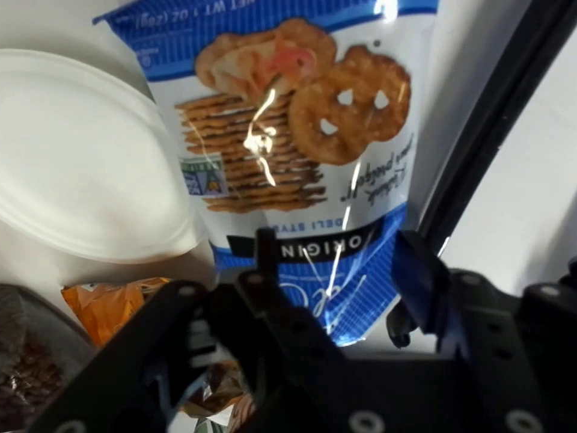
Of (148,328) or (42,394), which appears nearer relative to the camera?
(148,328)

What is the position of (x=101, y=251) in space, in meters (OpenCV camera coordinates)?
(-0.125, 0.023, 0.287)

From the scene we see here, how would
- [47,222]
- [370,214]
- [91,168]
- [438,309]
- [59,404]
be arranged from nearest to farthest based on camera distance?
[59,404]
[438,309]
[370,214]
[91,168]
[47,222]

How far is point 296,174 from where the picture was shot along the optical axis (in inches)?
6.12

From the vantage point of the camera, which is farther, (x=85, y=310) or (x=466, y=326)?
(x=85, y=310)

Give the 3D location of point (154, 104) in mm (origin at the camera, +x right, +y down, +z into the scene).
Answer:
(-63, -52, 201)

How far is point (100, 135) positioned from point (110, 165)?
0.021 meters

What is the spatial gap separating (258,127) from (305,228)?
42 mm

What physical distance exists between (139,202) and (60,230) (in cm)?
6.8

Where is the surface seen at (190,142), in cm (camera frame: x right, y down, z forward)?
(-3.5, -2.6, 15.5)

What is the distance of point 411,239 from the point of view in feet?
0.523

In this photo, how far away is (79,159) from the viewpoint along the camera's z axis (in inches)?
9.30

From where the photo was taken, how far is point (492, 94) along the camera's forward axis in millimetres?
172

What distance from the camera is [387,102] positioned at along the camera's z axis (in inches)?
5.78

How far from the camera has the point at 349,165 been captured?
15.4 centimetres

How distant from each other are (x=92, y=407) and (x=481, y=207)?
21.4 cm

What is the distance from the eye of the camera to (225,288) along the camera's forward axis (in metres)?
0.128

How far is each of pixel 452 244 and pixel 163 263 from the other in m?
0.186

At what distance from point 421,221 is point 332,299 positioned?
0.302 ft

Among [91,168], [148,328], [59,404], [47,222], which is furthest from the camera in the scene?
[47,222]

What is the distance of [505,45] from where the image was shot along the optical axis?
0.174 metres

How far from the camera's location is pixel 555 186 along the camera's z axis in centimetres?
22.3
